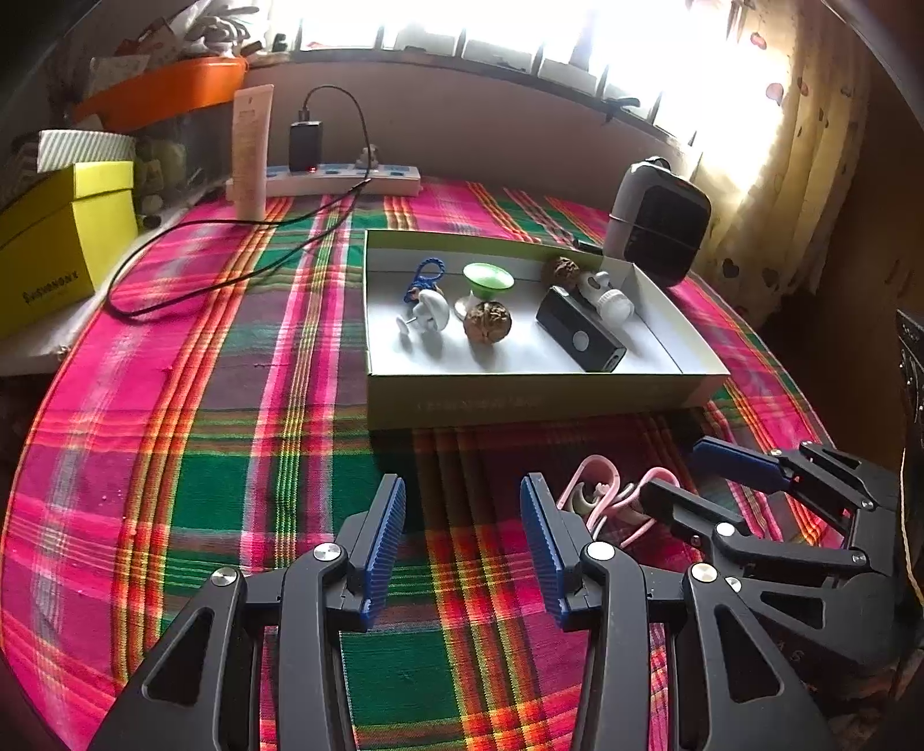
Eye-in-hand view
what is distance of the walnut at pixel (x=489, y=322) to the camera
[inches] Looks like 7.8 in.
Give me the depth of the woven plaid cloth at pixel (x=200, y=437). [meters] I'd say 0.136 m.
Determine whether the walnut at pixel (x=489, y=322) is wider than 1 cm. Yes.
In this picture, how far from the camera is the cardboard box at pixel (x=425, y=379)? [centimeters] Estimated at 14.0 cm.
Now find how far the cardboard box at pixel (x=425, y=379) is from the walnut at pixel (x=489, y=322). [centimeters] 7.4 cm
